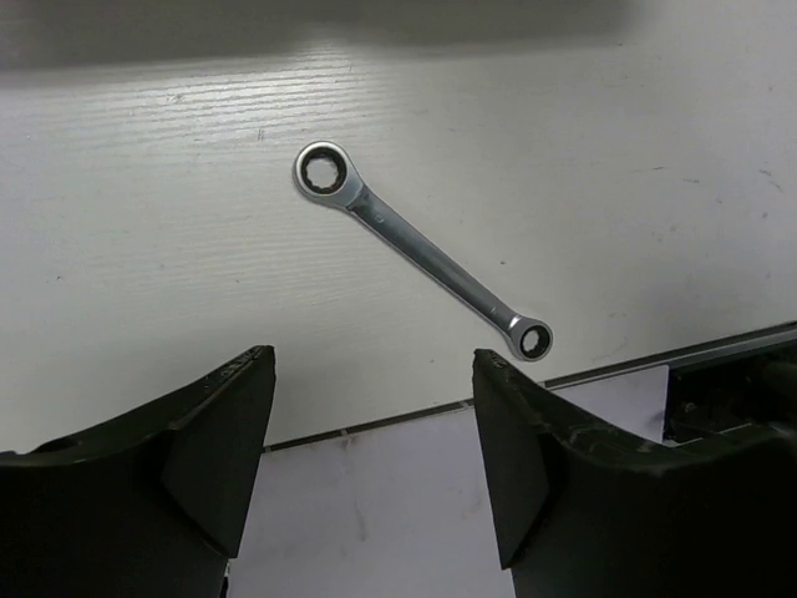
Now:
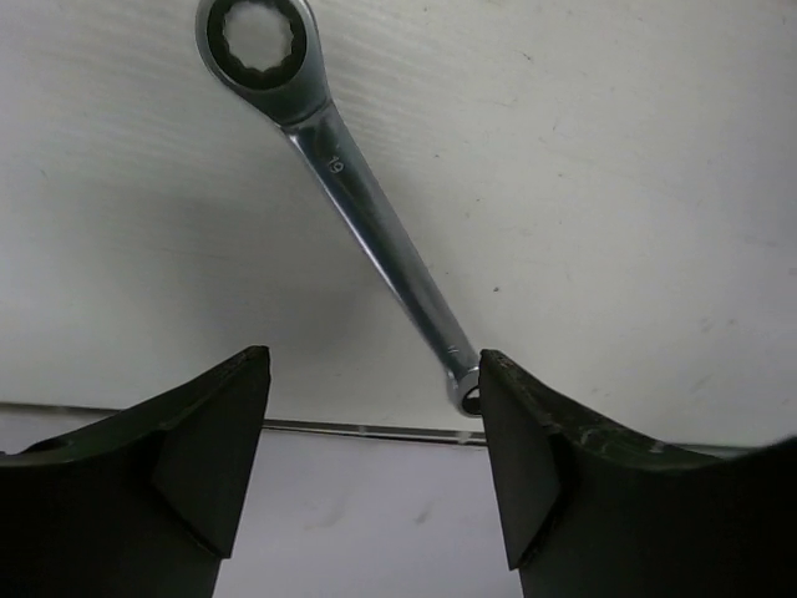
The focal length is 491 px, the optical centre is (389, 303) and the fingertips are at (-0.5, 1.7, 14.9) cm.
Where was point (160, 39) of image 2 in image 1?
[273, 193]
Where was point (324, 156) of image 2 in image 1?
[372, 216]
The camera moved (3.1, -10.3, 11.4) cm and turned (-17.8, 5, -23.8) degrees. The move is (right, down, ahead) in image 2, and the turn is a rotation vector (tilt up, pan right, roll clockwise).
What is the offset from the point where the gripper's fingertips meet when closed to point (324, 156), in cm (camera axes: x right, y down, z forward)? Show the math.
Match in image 1: (372, 216)
Lens distortion: small
Without the rotation = (372, 216) rotated by (17.8, -5, 23.8) degrees = (400, 39)
Shift in y = 39 - 156 = -117 px
Pixels from centre = 39 - 303 = -264 px
Depth = (focal length * move down - pixels from centre * move ahead) / shift = (491 * (-10.3) - (-264) * 11.4) / (-117) = (-5057.3 - (-3009.6)) / (-117) = -2047.7 / (-117) = 17.5 cm
Right of the camera = (x - centre x) * depth / focal length = (324 - 389) * 17.5 / 491 = -2.3 cm
Down from the camera = (y - centre y) * depth / focal length = (156 - 303) * 17.5 / 491 = -5.2 cm
From the fingertips = (right, down, depth) - fingertips = (-2.3, -5.2, 17.5) - (-0.5, 1.7, 14.9) = (-1.8, -6.9, 2.6) cm
Is that point where the fingertips would close? no
